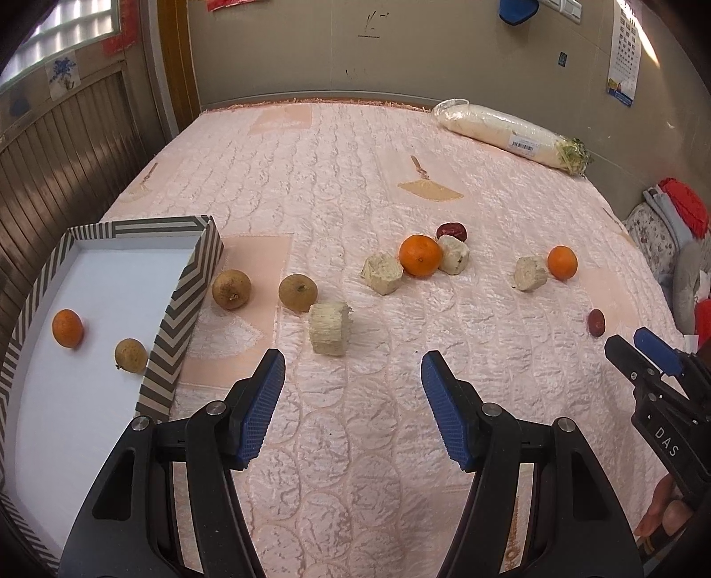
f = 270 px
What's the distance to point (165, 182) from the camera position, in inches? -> 11
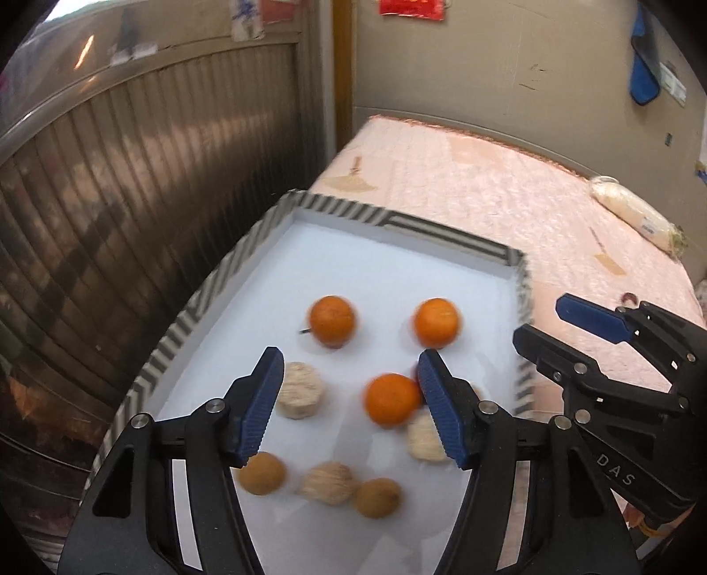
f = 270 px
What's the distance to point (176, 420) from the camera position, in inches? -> 3
